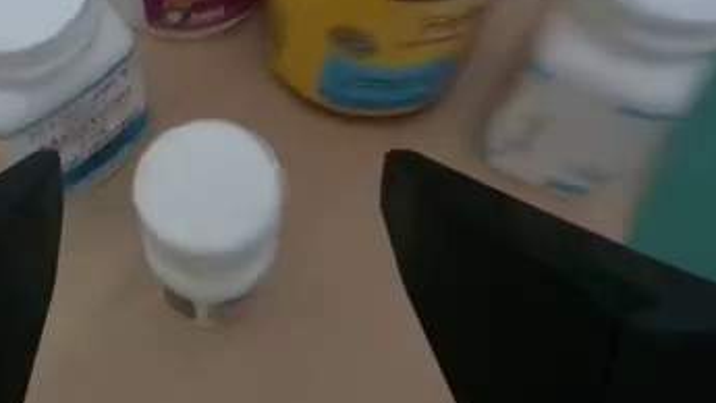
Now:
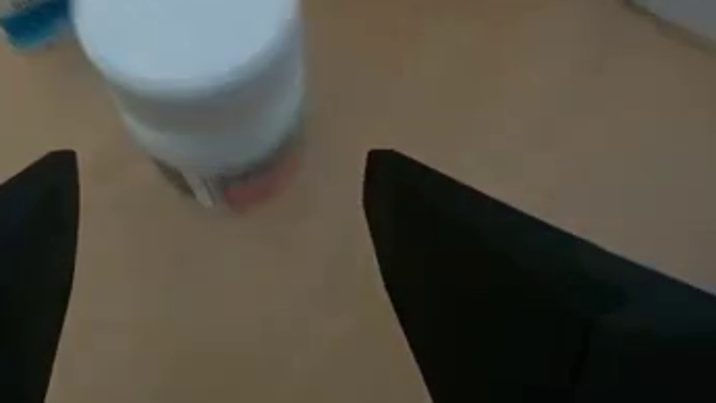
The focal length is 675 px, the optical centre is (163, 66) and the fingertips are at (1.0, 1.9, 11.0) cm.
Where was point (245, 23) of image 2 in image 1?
[251, 208]
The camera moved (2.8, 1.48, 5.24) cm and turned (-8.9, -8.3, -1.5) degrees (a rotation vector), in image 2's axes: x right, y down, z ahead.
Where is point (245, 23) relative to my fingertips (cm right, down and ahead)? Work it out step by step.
Match in image 1: (251, 208)
Lens distortion: small
Without the rotation = (251, 208) rotated by (8.9, 8.3, 1.5) degrees = (348, 107)
Shift in x = 348 − 245 = 103 px
Pixels from centre = 348 − 163 = 185 px
Depth = (focal length × move right − pixels from centre × move ahead) ÷ shift = (675 × 2.8 − 185 × 5.24) ÷ 103 = (1890 − 969.4) ÷ 103 = 920.6 ÷ 103 = 8.9 cm
Right of the camera = (x − centre x) × depth ÷ focal length = (245 − 163) × 8.9 ÷ 675 = 1.1 cm
Down from the camera = (y − centre y) × depth ÷ focal length = (23 − 66) × 8.9 ÷ 675 = -0.6 cm
From the fingertips = (right, down, depth) − fingertips = (1.1, -0.6, 8.9) − (1.0, 1.9, 11.0) = (0.1, -2.5, -2.1) cm
Would the fingertips close on that exact spot? no
